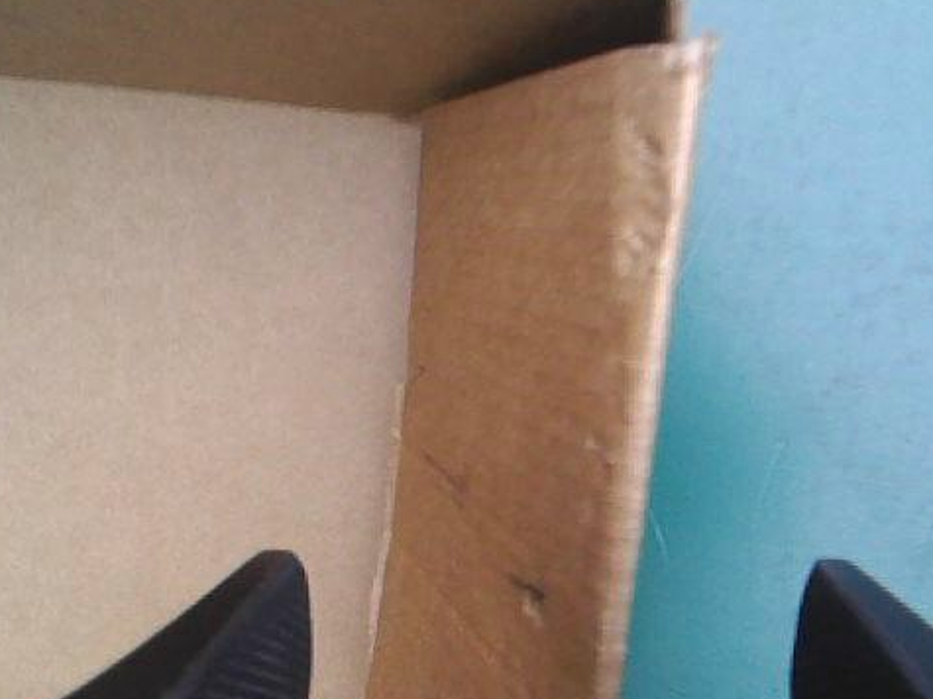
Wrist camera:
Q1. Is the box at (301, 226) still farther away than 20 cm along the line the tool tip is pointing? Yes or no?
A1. No

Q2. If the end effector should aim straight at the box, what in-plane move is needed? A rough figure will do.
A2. Left by 6 cm; up by 2 cm

